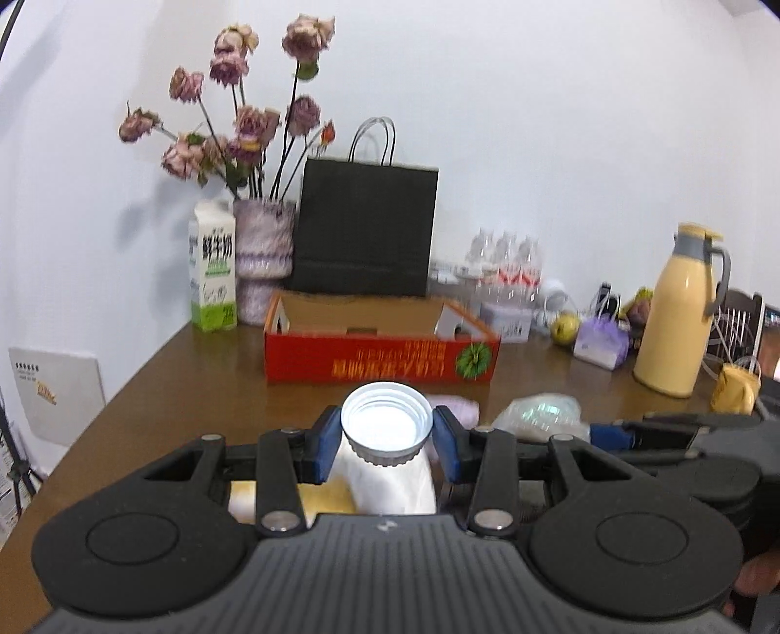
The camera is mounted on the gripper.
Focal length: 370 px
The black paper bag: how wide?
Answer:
About 9.8 in.
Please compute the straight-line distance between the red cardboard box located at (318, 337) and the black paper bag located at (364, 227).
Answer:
About 11.5 in.
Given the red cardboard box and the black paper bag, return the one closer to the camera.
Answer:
The red cardboard box.
